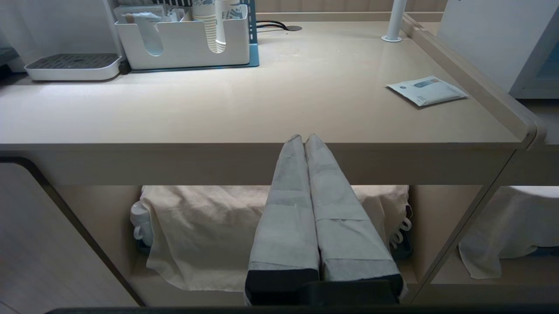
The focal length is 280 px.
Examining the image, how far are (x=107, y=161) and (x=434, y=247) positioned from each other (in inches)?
28.82

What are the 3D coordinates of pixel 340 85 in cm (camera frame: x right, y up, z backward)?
(12.5, 15.7, -59.0)

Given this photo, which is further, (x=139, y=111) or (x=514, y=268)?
(x=514, y=268)

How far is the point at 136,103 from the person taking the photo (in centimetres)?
54.5

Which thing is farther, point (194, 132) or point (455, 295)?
point (455, 295)

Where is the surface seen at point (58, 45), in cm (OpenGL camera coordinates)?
(-51.2, 27.0, -66.1)

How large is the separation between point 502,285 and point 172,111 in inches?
37.64

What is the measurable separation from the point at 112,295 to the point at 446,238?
884 mm

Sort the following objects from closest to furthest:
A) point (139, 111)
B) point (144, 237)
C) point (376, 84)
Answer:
1. point (139, 111)
2. point (376, 84)
3. point (144, 237)

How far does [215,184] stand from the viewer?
0.506m

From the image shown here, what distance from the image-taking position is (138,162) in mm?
475

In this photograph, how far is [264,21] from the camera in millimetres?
891

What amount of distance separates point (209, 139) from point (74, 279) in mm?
623

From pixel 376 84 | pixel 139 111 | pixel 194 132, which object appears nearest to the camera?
pixel 194 132

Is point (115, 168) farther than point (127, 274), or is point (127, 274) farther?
point (127, 274)

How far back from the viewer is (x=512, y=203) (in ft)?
2.364

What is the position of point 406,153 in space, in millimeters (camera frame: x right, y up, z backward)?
(201, 13, -453)

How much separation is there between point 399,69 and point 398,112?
0.195 meters

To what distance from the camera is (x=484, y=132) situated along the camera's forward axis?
458mm

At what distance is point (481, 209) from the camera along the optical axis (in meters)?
0.566

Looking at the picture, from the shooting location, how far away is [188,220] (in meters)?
0.771

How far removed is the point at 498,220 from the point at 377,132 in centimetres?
54.7

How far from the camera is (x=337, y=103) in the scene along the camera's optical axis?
535 millimetres
